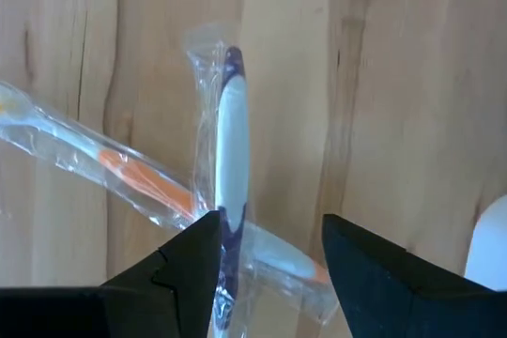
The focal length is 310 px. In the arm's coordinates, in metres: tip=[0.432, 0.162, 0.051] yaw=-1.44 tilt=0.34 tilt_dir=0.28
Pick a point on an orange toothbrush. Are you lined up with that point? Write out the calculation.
Orange toothbrush: pixel (130, 178)
Spot straight below the gripper: (270, 212)
Gap right in the picture ≈ -0.062 m
Gap up in the picture ≈ 0.016 m
Picture right, in the arm's axes = (cos(yaw), sin(yaw)) = (cos(-1.44), sin(-1.44)) = (0.130, -0.991)
Picture up, in the arm's axes = (-sin(yaw), cos(yaw)) = (0.991, 0.130)
Move = gap right · picture right + gap up · picture up = -0.062 · (0.130, -0.991) + 0.016 · (0.991, 0.130) = (0.008, 0.064) m
New position = tip + move = (0.432, 0.162) + (0.008, 0.064) = (0.440, 0.226) m
Distance to move = √(0.008² + 0.064²) = 0.064 m
Lined up (within 0.02 m)? 0.064 ≥ 0.02, so no
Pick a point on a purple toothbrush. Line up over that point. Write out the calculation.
Purple toothbrush: pixel (231, 150)
Spot straight below the gripper: (270, 212)
Gap right in the picture ≈ -0.016 m
Gap up in the picture ≈ 0.027 m
Picture right, in the arm's axes = (cos(yaw), sin(yaw)) = (cos(-1.44), sin(-1.44)) = (0.130, -0.991)
Picture up, in the arm's axes = (-sin(yaw), cos(yaw)) = (0.991, 0.130)
Move = gap right · picture right + gap up · picture up = -0.016 · (0.130, -0.991) + 0.027 · (0.991, 0.130) = (0.025, 0.019) m
New position = tip + move = (0.432, 0.162) + (0.025, 0.019) = (0.457, 0.181) m
Distance to move = √(0.025² + 0.019²) = 0.031 m
Lined up before the move (within 0.02 m)? 0.031 ≥ 0.02, so no
